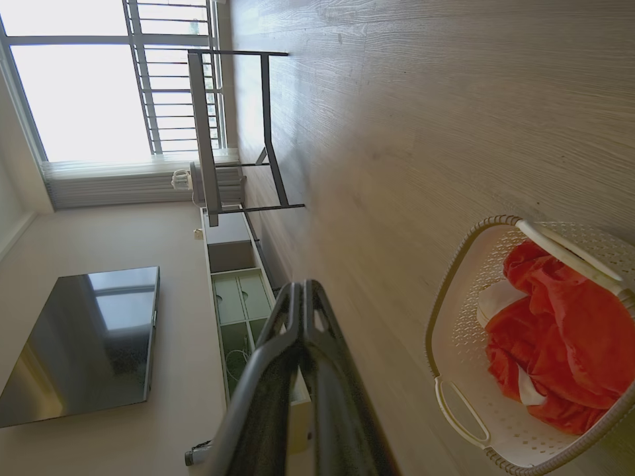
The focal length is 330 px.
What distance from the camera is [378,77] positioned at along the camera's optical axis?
0.868 m

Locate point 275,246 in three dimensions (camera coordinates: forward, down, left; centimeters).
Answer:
(239.1, 6.7, 30.9)

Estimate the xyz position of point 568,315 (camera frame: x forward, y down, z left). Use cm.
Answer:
(35.4, 8.1, -26.5)

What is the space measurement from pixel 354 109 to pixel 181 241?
2.382 metres

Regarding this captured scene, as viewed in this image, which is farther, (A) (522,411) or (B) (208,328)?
(B) (208,328)

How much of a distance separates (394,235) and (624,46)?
56.9cm

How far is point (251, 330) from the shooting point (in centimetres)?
172.9

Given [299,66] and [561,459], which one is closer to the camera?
[561,459]

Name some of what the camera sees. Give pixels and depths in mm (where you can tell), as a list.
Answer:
- low cabinet [234, 298]: 1837 mm
- basket [459, 291]
- dark screen [83, 344]: 1777 mm
- dark-legged table [202, 132]: 1305 mm

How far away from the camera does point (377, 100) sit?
88.1 cm

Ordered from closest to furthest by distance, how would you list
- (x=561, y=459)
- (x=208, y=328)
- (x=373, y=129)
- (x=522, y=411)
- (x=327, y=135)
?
(x=561, y=459) < (x=522, y=411) < (x=373, y=129) < (x=327, y=135) < (x=208, y=328)

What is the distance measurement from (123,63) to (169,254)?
190.6 centimetres

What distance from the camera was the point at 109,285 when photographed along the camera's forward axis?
7.299 feet

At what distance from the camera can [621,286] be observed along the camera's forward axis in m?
0.286

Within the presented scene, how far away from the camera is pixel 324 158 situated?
1.283 m

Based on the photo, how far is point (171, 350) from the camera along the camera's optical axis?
1.910 meters

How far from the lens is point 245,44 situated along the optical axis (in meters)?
2.610

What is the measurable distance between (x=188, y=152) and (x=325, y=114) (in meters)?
2.825
